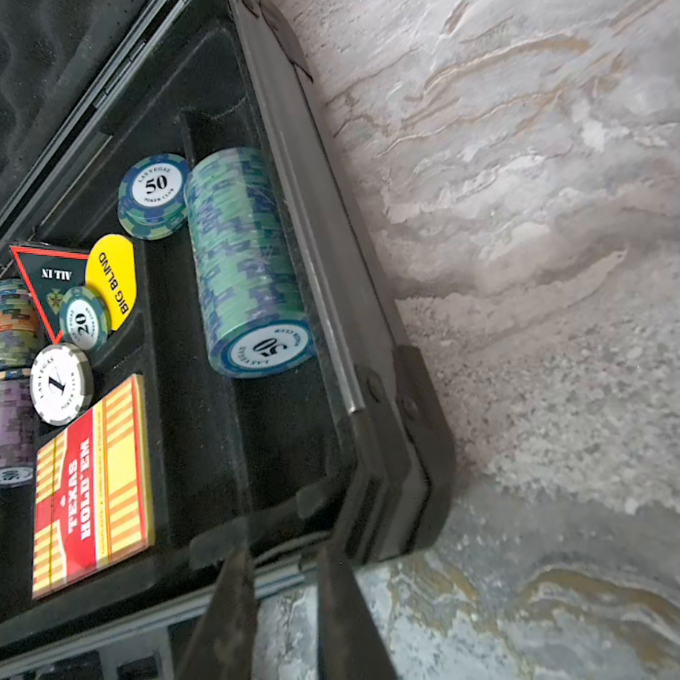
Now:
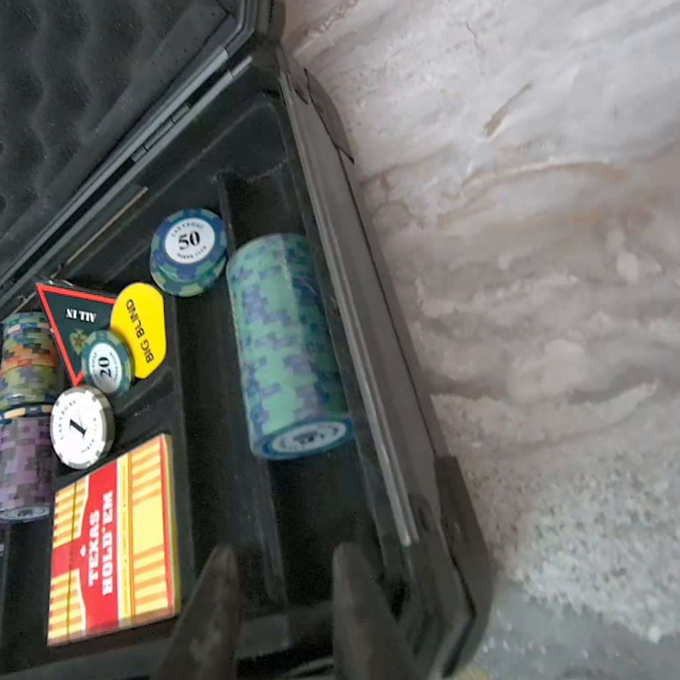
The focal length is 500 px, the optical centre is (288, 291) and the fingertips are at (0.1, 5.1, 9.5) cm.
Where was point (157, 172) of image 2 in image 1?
[121, 118]
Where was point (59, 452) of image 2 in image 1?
[40, 411]
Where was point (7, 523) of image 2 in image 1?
out of view
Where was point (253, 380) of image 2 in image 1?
[208, 290]
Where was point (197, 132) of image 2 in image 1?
[154, 69]
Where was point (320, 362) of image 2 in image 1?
[275, 264]
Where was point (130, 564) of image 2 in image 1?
[106, 505]
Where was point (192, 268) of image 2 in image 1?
[160, 210]
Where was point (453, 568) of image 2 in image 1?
[408, 442]
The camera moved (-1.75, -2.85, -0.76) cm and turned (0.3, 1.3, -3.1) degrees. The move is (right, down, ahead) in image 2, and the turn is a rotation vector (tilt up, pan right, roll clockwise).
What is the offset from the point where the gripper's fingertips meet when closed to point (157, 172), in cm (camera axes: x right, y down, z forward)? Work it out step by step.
Same point in image 1: (121, 118)
Lens distortion: small
With the camera's turn undone = (121, 118) rotated by (-0.3, -1.3, 3.1) degrees = (118, 110)
Parallax in y = 110 - 172 = -62 px
Pixels from centre = 110 - 291 = -181 px
Depth = (focal length · move down - pixels from centre · move ahead) / parallax = (500 · (-2.85) - (-181) · (-0.76)) / (-62) = (-1425 - 137.56) / (-62) = -1562.56 / (-62) = 25.2 cm
Right of the camera ≈ -6.6 cm
Down from the camera ≈ -5.6 cm
From the fingertips = (right, down, depth) - fingertips = (-6.6, -5.6, 25.2) - (0.1, 5.1, 9.5) = (-6.7, -10.7, 15.7) cm
Would closing now pinch that exact spot? no
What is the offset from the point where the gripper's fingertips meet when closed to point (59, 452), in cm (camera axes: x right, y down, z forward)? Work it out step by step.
Same point in image 1: (40, 411)
Lens distortion: small
With the camera's turn undone = (40, 411) rotated by (-0.3, -1.3, 3.1) degrees = (19, 401)
Parallax in y = 401 - 452 = -51 px
Pixels from centre = 401 - 291 = 110 px
Depth = (focal length · move down - pixels from centre · move ahead) / parallax = (500 · (-2.85) - 110 · (-0.76)) / (-51) = (-1425 - (-83.6)) / (-51) = -1341.4 / (-51) = 26.3 cm
Right of the camera ≈ -12.0 cm
Down from the camera ≈ 7.9 cm
From the fingertips = (right, down, depth) - fingertips = (-12.0, 7.9, 26.3) - (0.1, 5.1, 9.5) = (-12.1, 2.8, 16.8) cm
Would closing now pinch that exact spot? no
